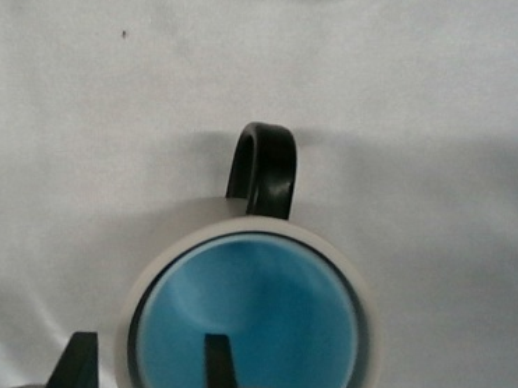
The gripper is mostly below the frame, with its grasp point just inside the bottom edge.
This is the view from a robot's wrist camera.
[INFO] left/right shift for the mug (metres): 0.044 right
[INFO] the cloth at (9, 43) separation from fingertips (metres): 0.169
[INFO] gripper approach offset of the mug (metres): 0.090
